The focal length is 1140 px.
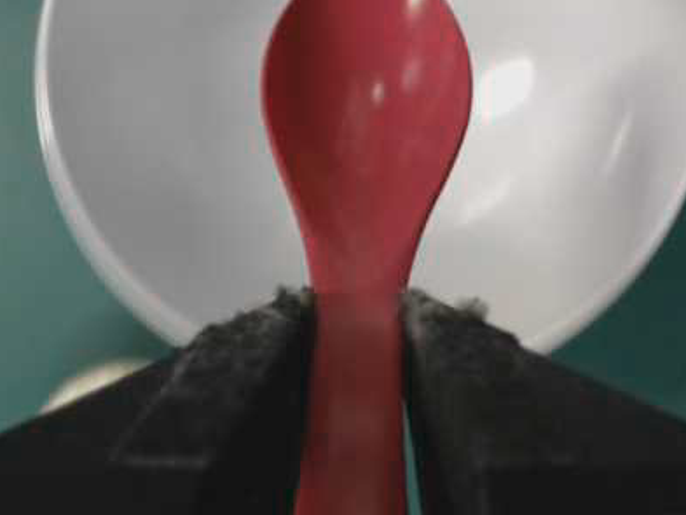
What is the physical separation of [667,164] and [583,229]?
0.100ft

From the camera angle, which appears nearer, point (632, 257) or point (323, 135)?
point (323, 135)

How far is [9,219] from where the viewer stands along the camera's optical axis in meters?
0.343

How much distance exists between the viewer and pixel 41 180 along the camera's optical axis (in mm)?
342

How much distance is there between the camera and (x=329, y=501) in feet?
0.499

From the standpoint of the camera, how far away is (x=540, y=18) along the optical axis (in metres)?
0.302

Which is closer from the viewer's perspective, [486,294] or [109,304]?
[486,294]

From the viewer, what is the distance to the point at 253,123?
31.5 cm

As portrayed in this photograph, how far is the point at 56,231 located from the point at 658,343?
0.583 feet

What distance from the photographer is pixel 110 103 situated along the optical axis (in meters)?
0.293

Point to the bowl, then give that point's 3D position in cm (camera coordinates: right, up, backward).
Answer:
(594, 56), at (6.5, 5.2, -29.1)

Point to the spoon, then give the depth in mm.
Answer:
[365, 110], 183 mm

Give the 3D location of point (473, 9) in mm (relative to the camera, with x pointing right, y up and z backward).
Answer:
(35, 67, -308)

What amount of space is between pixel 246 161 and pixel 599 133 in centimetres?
9.5

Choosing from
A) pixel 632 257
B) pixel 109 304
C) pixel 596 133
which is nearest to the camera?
pixel 632 257

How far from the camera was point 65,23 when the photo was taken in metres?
0.280

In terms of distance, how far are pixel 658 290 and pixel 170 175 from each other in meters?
0.136

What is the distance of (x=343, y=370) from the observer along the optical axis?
161 millimetres

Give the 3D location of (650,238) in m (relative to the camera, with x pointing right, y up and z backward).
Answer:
(0.067, 0.004, -0.247)
